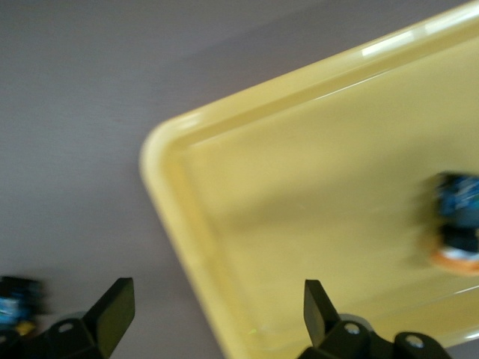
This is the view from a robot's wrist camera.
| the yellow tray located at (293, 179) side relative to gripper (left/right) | Right. |
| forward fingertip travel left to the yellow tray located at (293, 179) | 9.1 cm. |
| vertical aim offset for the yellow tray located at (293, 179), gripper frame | Up: 5.0 cm. |
